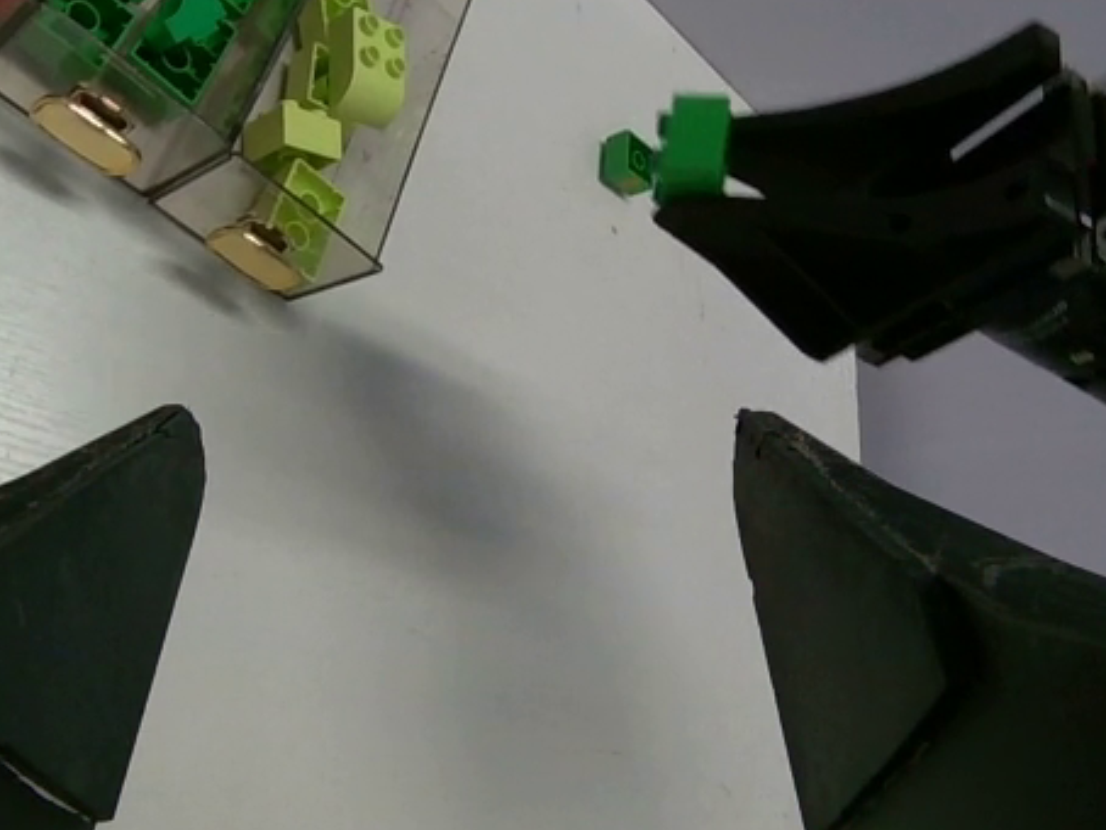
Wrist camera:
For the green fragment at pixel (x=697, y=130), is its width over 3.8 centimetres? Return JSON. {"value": false}
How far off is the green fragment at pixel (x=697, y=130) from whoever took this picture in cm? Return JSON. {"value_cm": 32.8}
